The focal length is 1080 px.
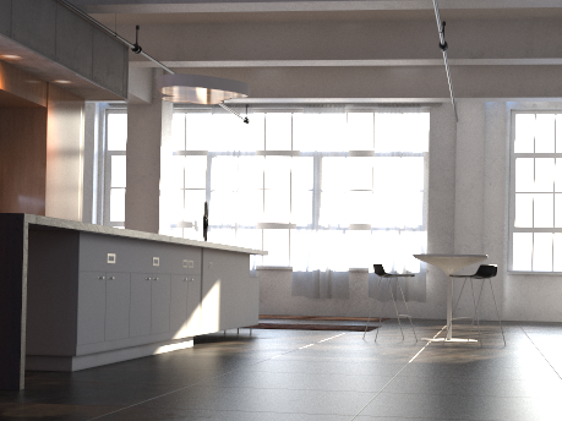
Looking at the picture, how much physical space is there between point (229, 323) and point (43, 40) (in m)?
3.33

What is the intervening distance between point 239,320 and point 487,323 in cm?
680

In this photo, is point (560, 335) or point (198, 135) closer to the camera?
point (560, 335)

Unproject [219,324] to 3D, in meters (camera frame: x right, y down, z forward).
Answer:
(-0.61, 1.14, 10.77)

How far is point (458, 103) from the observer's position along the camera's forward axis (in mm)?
19122

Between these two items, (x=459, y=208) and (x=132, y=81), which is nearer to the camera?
(x=132, y=81)

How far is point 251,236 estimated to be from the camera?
1966cm

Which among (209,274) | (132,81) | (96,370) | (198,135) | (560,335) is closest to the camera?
(96,370)

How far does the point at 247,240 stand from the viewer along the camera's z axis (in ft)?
64.6

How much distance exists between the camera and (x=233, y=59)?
1426 centimetres

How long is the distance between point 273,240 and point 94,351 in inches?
493

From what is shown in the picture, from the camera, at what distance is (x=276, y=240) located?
65.0 feet

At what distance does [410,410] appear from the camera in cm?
523

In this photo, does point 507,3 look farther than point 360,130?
No

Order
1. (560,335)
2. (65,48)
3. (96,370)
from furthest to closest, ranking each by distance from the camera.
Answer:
(560,335)
(65,48)
(96,370)

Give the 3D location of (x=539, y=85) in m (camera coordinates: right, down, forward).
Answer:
(3.90, -1.89, 16.31)

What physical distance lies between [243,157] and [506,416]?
595 inches

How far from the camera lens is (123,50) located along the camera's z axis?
42.0 feet

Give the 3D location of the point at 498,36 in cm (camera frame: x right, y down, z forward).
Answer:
(274, -219, 1363)

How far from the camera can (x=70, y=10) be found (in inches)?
443

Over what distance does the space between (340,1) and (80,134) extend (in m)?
3.61

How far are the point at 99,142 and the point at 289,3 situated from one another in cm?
988

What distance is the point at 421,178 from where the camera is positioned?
63.2 ft
